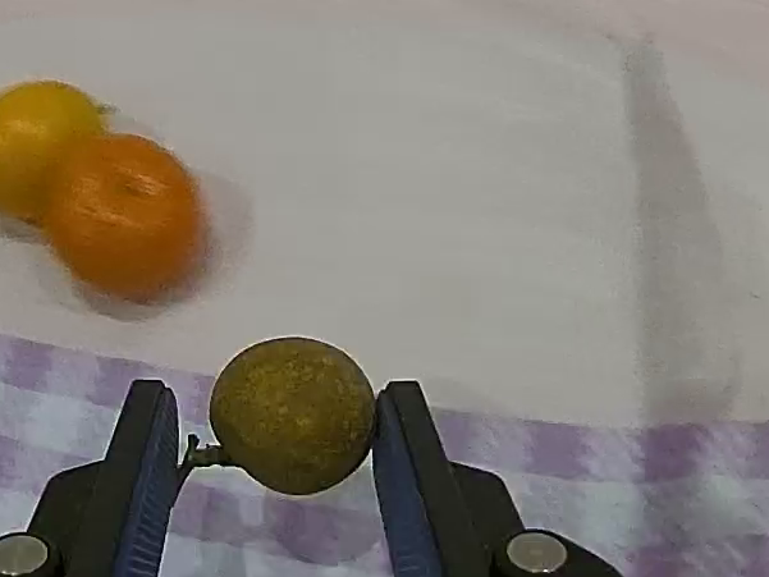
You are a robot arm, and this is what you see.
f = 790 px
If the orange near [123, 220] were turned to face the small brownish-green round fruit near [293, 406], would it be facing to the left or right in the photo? right
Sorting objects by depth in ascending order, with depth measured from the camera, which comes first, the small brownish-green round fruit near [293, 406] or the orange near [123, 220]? the small brownish-green round fruit
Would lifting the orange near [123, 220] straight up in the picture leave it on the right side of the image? no
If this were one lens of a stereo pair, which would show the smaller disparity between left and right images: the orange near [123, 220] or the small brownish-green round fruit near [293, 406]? the orange
